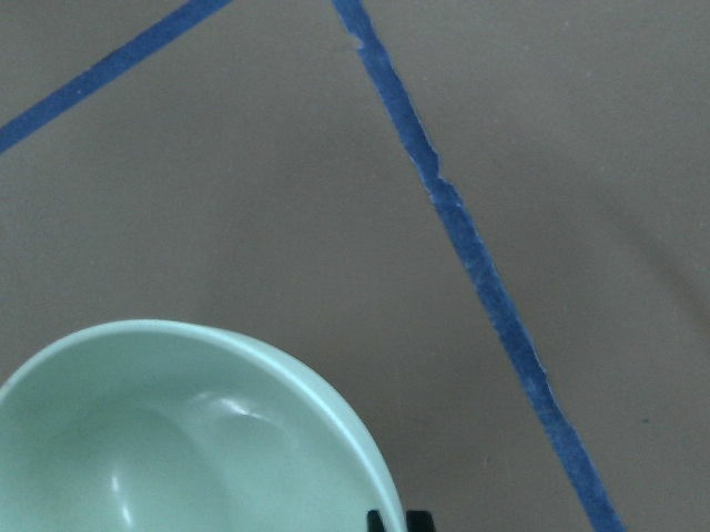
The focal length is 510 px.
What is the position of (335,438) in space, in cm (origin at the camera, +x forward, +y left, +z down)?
(17.6, 0.7, 6.0)

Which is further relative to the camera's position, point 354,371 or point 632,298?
point 354,371

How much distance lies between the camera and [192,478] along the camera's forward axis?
0.19 m

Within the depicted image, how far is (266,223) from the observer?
199 millimetres

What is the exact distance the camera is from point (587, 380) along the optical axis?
17.8 centimetres

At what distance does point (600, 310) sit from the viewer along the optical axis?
176 mm

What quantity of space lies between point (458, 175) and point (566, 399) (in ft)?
0.29

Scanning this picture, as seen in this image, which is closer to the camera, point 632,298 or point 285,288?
point 632,298

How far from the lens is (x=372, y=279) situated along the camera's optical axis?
0.629 feet

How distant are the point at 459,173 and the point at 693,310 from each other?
0.297ft

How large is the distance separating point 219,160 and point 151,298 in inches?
2.49

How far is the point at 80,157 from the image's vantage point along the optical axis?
8.43 inches

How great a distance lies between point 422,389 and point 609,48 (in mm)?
135

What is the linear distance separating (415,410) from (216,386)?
73mm

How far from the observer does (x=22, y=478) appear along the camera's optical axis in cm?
17.8

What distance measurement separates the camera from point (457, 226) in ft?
0.61

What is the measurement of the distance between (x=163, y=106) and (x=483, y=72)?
0.12 metres

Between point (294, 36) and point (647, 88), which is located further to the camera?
point (294, 36)

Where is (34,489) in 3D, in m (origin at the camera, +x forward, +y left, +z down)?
(0.180, 0.113, 0.080)

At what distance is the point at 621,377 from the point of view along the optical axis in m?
0.18

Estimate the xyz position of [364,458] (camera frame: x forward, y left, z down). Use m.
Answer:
(0.171, -0.003, 0.065)
